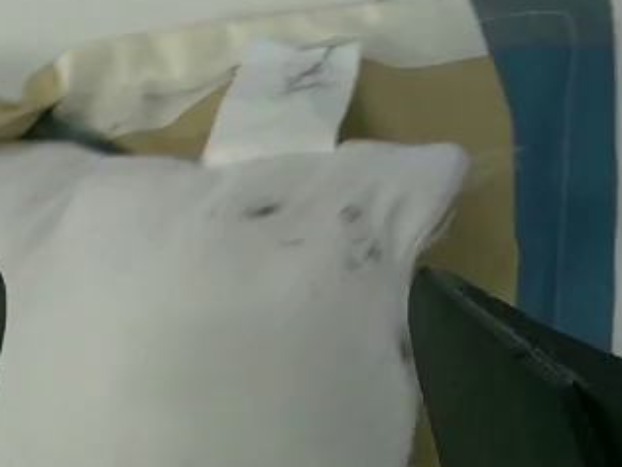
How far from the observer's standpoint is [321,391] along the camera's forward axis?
0.782 feet

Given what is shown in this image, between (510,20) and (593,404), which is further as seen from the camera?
(510,20)

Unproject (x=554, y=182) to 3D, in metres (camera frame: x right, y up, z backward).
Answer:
(0.093, 0.020, -0.315)

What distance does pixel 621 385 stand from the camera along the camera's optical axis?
9.2 centimetres

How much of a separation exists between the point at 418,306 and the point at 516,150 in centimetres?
18.9

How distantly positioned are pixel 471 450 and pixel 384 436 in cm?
12.4

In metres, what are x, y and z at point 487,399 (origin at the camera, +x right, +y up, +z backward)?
(0.023, -0.022, -0.111)

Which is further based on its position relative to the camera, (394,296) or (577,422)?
(394,296)

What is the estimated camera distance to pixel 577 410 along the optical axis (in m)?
0.085

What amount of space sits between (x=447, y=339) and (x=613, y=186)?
0.213m

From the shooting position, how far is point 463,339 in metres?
0.120

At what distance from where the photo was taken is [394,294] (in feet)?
0.810

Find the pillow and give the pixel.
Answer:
(134, 355)

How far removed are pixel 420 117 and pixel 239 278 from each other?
0.402ft

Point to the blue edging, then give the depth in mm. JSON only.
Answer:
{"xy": [563, 156], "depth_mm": 317}

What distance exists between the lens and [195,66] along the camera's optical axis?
0.338 metres

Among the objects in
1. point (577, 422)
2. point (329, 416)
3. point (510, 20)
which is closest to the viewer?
point (577, 422)

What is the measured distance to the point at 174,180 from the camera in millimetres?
266

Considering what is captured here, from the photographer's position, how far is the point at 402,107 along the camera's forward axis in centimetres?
32.9
